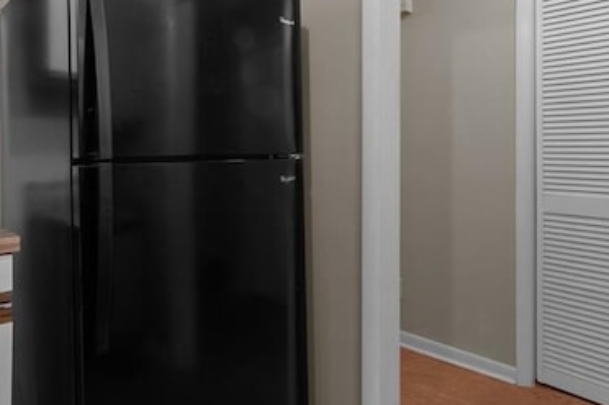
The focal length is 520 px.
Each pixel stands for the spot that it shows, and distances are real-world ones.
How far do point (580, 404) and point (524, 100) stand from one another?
1418 mm

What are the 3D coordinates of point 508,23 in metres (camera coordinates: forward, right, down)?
(2.62, 1.01, -0.90)

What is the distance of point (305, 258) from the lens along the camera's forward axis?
1.84 metres

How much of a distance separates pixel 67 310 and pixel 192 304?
325 millimetres

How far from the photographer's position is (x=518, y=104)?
2601 millimetres

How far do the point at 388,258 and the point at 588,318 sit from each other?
4.37ft

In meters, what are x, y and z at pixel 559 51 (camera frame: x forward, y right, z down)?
(2.51, 1.20, -0.72)

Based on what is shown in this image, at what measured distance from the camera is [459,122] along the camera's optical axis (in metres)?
2.86

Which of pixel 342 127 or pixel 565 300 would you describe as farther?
pixel 565 300

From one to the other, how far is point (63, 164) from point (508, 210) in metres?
2.16

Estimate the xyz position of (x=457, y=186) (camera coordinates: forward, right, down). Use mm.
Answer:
(2894, 825, -96)

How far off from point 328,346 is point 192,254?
686 mm

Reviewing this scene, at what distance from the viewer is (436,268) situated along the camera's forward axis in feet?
9.87

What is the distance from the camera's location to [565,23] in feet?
8.11

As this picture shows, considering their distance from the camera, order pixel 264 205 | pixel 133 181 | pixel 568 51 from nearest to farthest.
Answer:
pixel 133 181 → pixel 264 205 → pixel 568 51

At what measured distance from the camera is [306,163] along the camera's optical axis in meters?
1.91

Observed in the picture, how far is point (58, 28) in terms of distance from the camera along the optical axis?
4.27 ft

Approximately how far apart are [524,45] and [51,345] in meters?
2.40

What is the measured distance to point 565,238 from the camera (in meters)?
2.56

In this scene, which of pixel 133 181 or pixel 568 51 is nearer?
pixel 133 181

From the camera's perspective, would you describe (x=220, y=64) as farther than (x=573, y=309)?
No

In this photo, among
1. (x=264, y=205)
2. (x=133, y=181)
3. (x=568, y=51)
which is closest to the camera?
(x=133, y=181)

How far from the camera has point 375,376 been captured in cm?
172
